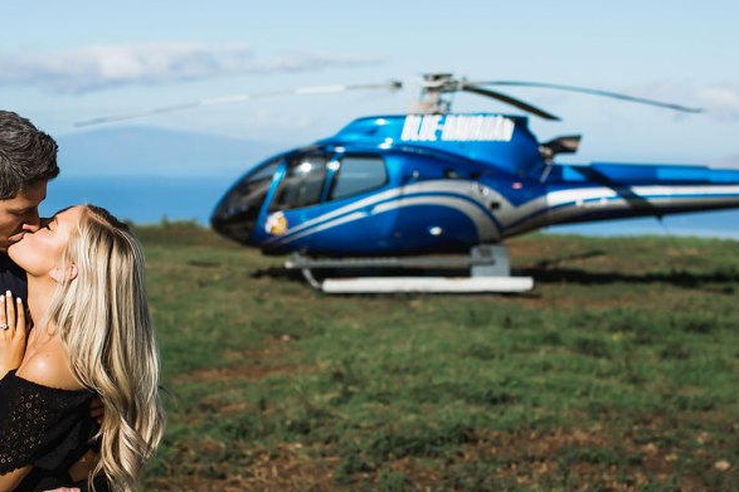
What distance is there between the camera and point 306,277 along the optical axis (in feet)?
48.8

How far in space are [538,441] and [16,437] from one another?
221 inches

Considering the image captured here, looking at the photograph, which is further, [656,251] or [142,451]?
[656,251]

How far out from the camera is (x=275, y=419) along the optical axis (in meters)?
8.21

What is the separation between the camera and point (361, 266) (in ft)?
48.4

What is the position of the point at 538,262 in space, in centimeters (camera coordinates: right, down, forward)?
(275, 27, 1798)

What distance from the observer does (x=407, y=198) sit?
14.4 metres

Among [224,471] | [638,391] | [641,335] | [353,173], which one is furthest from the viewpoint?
[353,173]

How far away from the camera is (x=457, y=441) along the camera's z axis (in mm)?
7738

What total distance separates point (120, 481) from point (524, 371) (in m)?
7.08

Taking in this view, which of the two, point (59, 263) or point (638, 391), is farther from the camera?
point (638, 391)

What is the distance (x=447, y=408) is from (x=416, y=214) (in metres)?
6.28

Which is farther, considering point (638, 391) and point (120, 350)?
point (638, 391)

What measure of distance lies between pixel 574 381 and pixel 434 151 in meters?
5.88

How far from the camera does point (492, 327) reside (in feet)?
38.5

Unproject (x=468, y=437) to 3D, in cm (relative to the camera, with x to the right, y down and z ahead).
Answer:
(71, 137, 786)

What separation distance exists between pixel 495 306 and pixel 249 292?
327 centimetres

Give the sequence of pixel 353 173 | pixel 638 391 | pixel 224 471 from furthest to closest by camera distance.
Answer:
pixel 353 173 → pixel 638 391 → pixel 224 471

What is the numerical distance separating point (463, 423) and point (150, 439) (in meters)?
5.34

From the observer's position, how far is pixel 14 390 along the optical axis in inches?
109

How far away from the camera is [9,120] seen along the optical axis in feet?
9.03

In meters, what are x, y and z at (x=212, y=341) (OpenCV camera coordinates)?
(-1.59, 0.97, 11.09)

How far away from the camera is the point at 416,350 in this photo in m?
10.5
